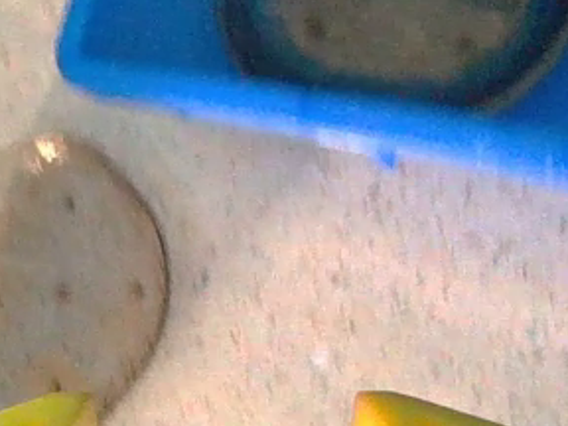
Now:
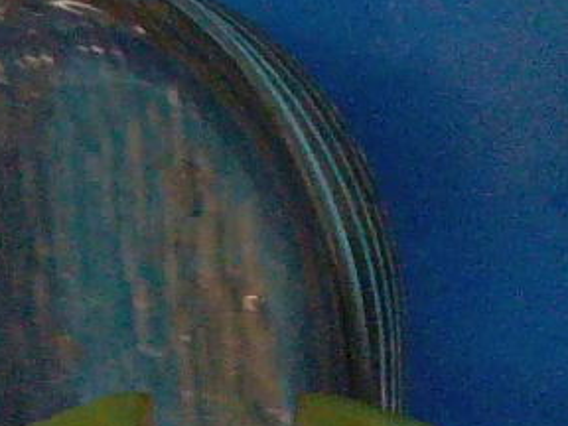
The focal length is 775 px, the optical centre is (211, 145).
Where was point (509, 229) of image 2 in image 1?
out of view
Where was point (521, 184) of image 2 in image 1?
out of view
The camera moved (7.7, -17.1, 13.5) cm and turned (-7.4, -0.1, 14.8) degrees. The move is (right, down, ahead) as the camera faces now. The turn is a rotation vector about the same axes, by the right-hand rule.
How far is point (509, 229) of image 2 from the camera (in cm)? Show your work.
Same point in image 1: out of view, so can't triangulate
Depth ~ 12.7 cm
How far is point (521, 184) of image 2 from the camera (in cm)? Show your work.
Same point in image 1: out of view, so can't triangulate
Depth ~ 12.6 cm
